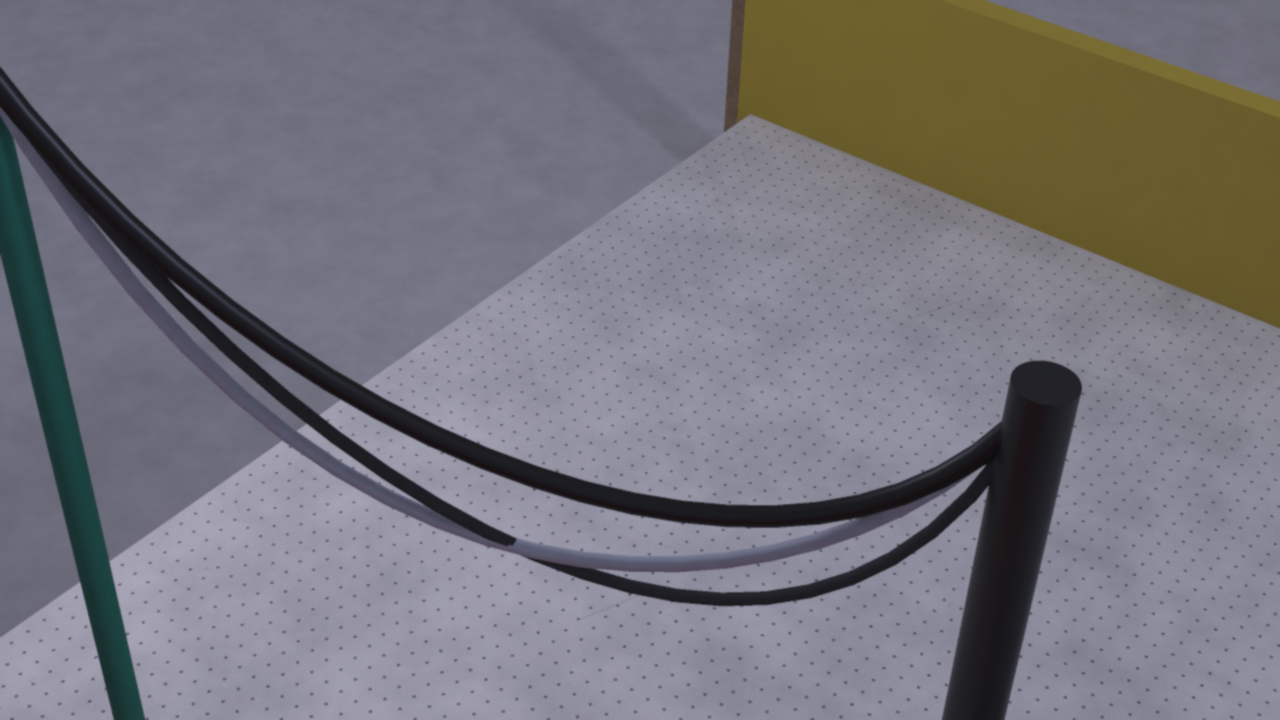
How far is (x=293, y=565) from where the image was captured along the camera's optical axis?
3.309 ft

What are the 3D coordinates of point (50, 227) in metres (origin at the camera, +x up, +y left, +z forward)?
(0.180, 0.799, 2.416)

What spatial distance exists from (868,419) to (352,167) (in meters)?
1.566

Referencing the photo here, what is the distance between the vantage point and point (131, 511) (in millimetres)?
1990

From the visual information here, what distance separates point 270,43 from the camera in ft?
9.274

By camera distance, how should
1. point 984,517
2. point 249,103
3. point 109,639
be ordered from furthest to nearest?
1. point 249,103
2. point 109,639
3. point 984,517

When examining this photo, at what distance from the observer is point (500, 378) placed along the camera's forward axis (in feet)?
3.750

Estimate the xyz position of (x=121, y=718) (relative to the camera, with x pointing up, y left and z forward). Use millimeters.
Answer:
(-160, 231, 794)

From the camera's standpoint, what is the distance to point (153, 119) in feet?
8.660

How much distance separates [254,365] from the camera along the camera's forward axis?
2.160ft

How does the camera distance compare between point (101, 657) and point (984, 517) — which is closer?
point (984, 517)

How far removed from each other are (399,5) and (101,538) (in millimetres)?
2308

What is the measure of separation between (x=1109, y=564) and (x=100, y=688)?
1.847 ft

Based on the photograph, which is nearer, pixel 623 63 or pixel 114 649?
pixel 114 649

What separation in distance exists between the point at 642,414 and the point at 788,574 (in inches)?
6.32

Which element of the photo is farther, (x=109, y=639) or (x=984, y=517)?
(x=109, y=639)

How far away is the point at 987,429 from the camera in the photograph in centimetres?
111.6

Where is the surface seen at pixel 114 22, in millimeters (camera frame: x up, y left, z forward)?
(543, 845, 2867)

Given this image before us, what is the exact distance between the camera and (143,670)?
945 mm

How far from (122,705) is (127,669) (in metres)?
0.021

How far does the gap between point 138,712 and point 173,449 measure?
1.315 m

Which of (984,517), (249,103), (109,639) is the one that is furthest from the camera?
(249,103)

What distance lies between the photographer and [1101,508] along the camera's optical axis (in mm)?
1062
